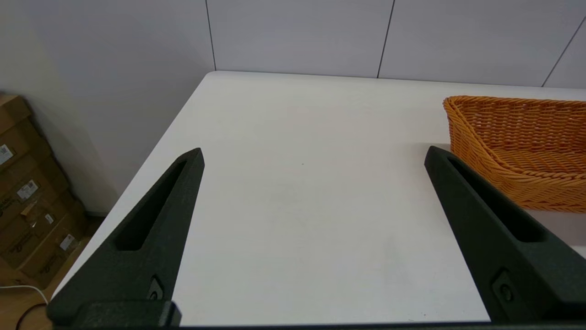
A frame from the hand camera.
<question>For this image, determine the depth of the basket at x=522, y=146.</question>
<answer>48.2 cm</answer>
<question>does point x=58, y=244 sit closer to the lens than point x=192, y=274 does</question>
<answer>no</answer>
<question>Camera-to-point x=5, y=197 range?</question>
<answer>80.3 cm</answer>
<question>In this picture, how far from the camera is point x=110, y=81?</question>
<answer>70.8 cm</answer>
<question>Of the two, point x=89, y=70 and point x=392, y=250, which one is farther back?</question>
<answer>point x=89, y=70</answer>
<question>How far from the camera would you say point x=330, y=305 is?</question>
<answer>28.1 cm</answer>
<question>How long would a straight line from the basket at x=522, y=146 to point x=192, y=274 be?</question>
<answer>53.1 cm</answer>
